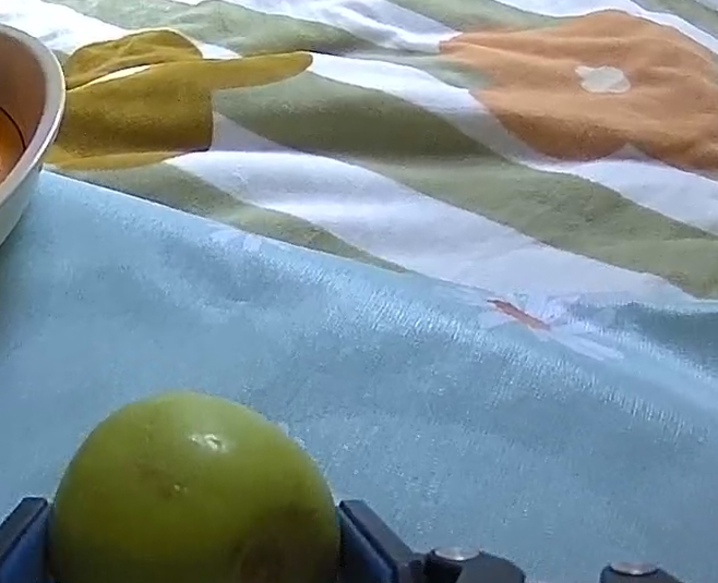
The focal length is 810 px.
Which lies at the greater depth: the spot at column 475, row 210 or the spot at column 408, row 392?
The spot at column 475, row 210
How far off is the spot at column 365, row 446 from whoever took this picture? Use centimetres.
Around 19.7 cm
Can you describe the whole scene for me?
A gripper with dark jaws is holding a round green fruit above a light blue cloth. Behind it is a green and white striped fabric with a large orange flower and a mustard-yellow shape on it. Part of a pale bowl shows at the left edge.
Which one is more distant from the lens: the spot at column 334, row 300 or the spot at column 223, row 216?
The spot at column 223, row 216
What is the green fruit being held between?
It is between the dark jaws of the gripper.
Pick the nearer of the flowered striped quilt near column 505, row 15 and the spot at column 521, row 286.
The spot at column 521, row 286
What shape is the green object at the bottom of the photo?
It is round, like a slightly uneven ball.
